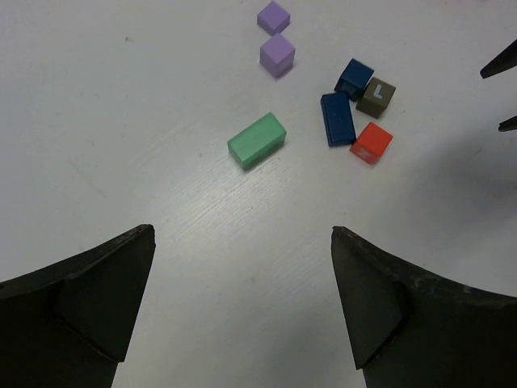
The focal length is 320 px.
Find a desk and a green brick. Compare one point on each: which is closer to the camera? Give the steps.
Desk: pixel (122, 120), depth: about 37.3 cm
Green brick: pixel (257, 140), depth: about 33.8 cm
Depths: 33.8 < 37.3
Answer: green brick
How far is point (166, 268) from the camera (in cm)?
34.3
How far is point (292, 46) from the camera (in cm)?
35.8
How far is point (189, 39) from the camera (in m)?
0.392
